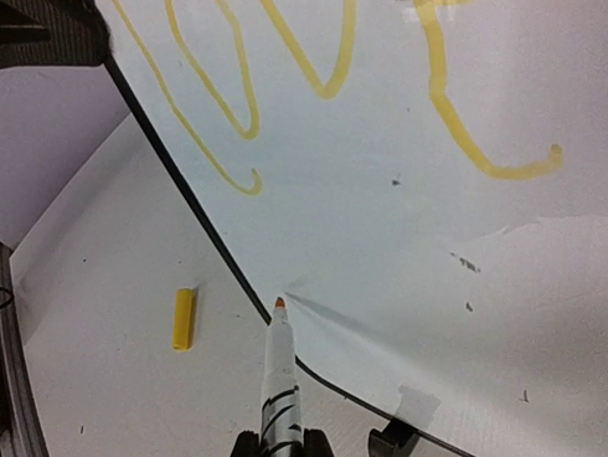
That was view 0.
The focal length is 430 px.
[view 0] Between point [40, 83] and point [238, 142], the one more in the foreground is point [238, 142].
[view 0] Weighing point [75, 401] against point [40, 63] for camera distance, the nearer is point [40, 63].
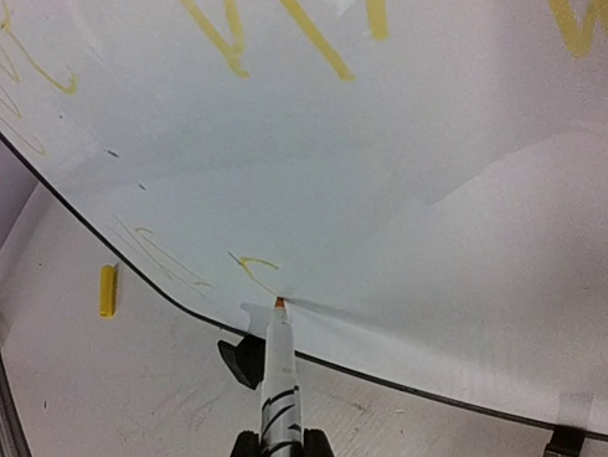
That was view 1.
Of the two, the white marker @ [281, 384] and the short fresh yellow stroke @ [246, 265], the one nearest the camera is the white marker.
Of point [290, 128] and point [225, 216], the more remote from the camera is point [225, 216].
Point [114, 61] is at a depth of 3.0 in.
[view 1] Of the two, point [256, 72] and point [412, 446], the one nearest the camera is point [256, 72].
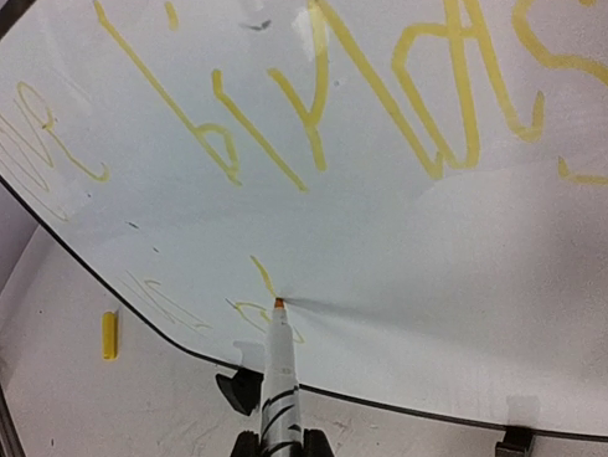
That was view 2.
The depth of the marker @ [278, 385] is 4.1 in.
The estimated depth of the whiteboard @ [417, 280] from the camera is 4.0 in.
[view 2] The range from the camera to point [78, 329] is 14.9 in.
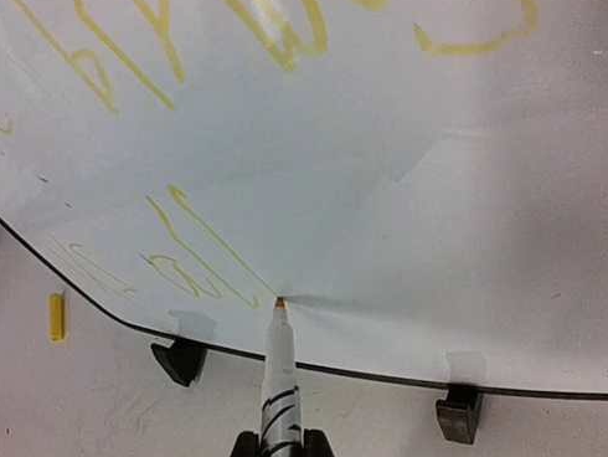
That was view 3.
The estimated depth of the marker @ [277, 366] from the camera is 4.3 in.
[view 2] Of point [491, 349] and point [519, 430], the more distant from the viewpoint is point [519, 430].
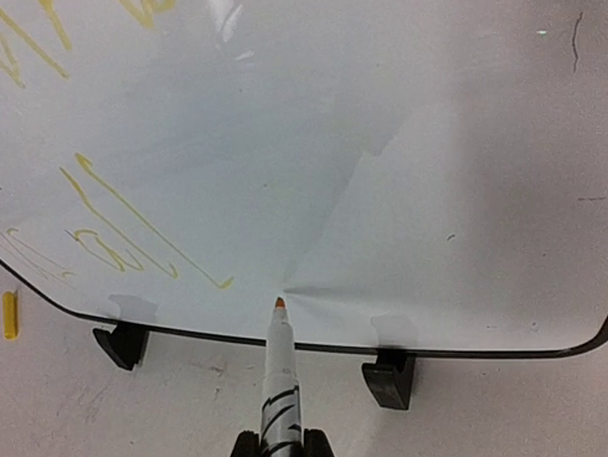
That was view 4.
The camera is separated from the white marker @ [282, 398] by 3.9 in.
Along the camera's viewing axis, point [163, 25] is 2.8 in out.
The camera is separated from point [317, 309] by 6.0 in.
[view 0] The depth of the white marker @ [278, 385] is 4.1 in.
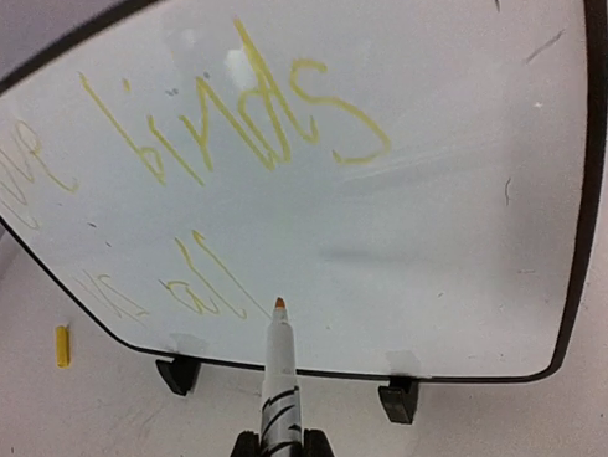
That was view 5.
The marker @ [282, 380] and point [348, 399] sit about 6.1 in from each other.
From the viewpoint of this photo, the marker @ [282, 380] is 4.2 in away.
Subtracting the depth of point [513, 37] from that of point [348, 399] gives 6.1 in.
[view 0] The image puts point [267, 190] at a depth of 3.9 in.
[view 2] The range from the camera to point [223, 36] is 2.6 in.
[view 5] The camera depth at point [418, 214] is 5.5 in.
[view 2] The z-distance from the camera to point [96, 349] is 13.8 in.
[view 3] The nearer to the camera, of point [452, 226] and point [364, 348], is point [452, 226].
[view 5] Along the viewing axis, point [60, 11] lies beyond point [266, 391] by 18.3 in.
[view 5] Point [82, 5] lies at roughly 23.5 in from the camera.
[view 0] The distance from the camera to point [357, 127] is 2.6 in.
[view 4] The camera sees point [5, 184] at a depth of 5.3 in.
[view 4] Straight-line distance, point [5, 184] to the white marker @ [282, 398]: 5.0 in.
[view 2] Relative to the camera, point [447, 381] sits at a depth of 5.7 in.
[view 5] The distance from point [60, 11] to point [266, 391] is 28.8 in.
